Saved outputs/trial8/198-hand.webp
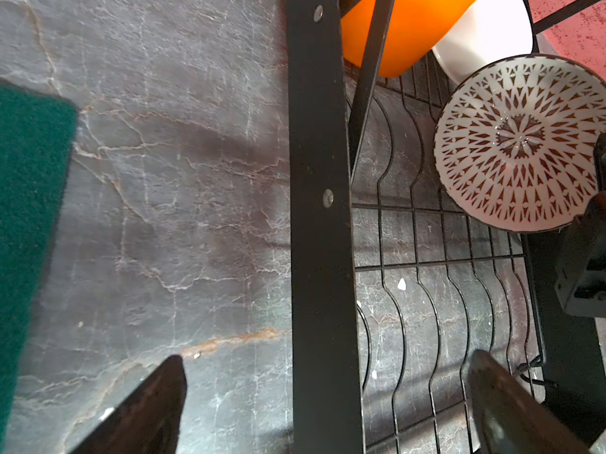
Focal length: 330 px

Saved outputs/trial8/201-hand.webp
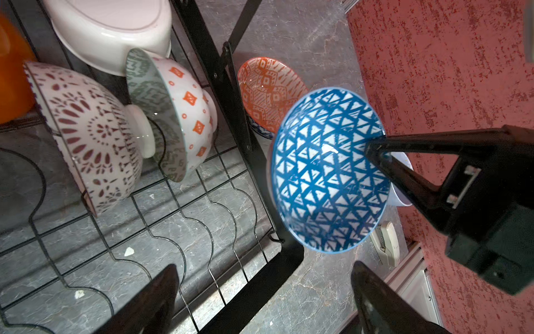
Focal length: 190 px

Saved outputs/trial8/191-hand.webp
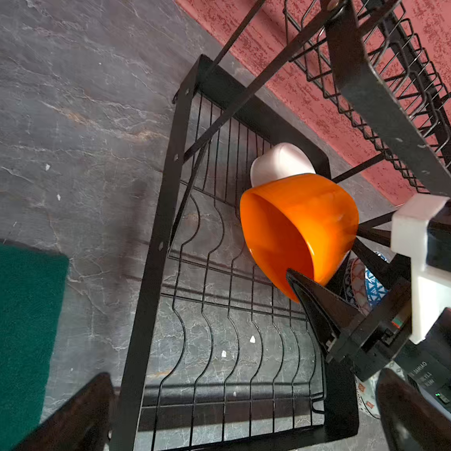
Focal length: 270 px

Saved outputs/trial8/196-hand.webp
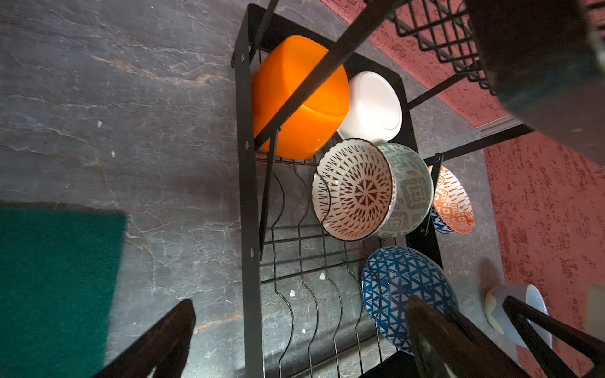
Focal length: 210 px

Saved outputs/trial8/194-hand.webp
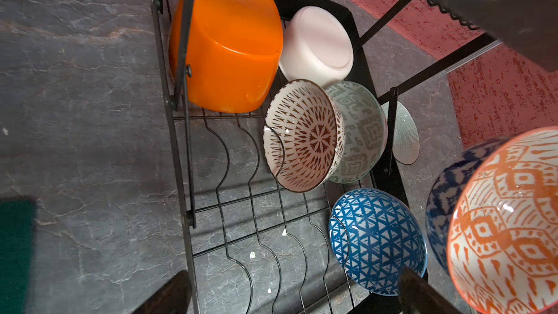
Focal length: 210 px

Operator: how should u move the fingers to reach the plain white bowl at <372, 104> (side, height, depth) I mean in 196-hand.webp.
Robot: To get to the plain white bowl at <372, 104>: 10.5 cm to the right, 5.2 cm up and 25.0 cm forward.
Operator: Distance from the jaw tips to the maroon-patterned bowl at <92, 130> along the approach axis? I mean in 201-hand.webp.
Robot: About 5.6 cm along the axis.
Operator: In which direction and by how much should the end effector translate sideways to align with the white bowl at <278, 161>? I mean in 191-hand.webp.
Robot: Close to 5.1 cm to the right.
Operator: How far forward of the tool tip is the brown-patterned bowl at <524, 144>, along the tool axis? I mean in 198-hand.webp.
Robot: Estimated 17.3 cm.
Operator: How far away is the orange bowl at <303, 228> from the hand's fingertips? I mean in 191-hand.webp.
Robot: About 13.8 cm.
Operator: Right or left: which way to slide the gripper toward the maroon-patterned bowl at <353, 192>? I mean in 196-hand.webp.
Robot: Easy: right.
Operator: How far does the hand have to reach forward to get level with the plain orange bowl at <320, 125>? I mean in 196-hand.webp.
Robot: 15.9 cm from the fingertips.
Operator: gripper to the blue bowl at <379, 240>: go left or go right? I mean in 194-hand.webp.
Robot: Pretty sure it's right.
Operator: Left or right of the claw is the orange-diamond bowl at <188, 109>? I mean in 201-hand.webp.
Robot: Left, no doubt.
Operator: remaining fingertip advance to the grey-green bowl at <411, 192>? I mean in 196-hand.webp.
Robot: 20.1 cm ahead.
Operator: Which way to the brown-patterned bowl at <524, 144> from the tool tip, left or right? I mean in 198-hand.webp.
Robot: Right, that's it.
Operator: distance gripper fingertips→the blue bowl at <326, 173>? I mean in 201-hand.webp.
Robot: 12.1 cm, roughly.
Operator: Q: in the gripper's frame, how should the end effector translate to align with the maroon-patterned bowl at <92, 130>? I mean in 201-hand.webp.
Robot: 10.8 cm to the left and 5.3 cm up.
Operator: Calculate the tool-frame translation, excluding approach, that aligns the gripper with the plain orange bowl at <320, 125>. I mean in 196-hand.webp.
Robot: Shift 2.4 cm to the right and 4.3 cm up.
